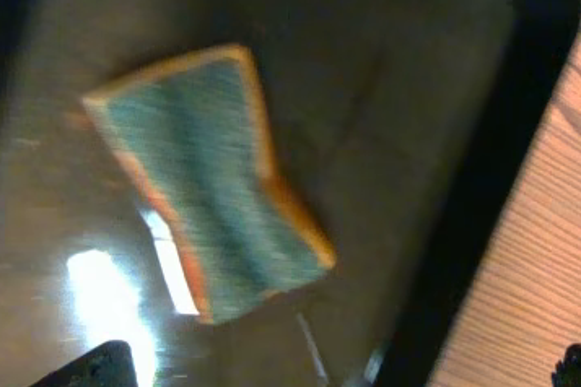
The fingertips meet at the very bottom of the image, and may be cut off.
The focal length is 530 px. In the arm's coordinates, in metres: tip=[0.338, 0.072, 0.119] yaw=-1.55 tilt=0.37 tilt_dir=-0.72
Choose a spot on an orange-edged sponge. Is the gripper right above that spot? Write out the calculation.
Orange-edged sponge: pixel (214, 182)
Spot straight below the gripper: (272, 221)
Error right in the image ≈ -0.021 m
Error up in the image ≈ 0.016 m
Image right, in the arm's axes = (cos(yaw), sin(yaw)) = (cos(-1.55), sin(-1.55)) = (0.021, -1.000)
Image up, in the arm's axes = (-sin(yaw), cos(yaw)) = (1.000, 0.021)
Move = error right × image right + error up × image up = -0.021 × (0.021, -1.000) + 0.016 × (1.000, 0.021) = (0.016, 0.021) m
Goal = tip + move = (0.338, 0.072) + (0.016, 0.021) = (0.354, 0.093) m
Distance to move = √(0.016² + 0.021²) = 0.026 m
Lined up (within 0.02 m)? 0.026 ≥ 0.02, so no
